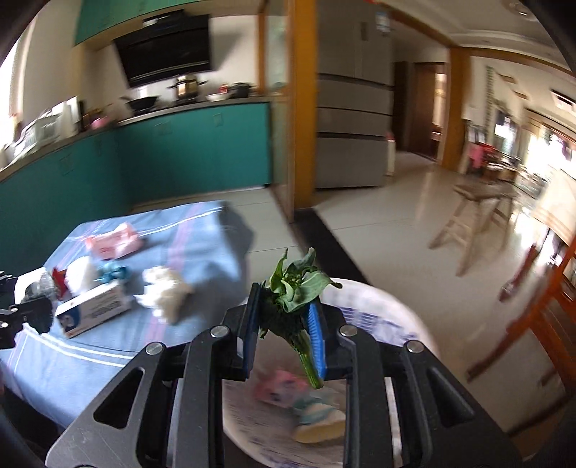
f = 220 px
> From where the camera stands, is the spot at <333, 208> or the spot at <257, 260> closer? Return JSON.
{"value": "spot at <257, 260>"}
> Please report how much more distance separates the camera from the spot at <421, 67> than from the spot at <390, 282>. Use meters. Return JSON.
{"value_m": 1.93}
> For my depth test, please say which of the spot at <384, 249> and the spot at <243, 115> is the farther object. Return JSON.
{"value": "spot at <243, 115>"}
> depth of the spot at <378, 82>
Use meters. Return JSON.
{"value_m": 1.43}
> Please give distance of the spot at <243, 115> from the spot at <421, 67>. Use meters. Return JSON.
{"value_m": 4.16}
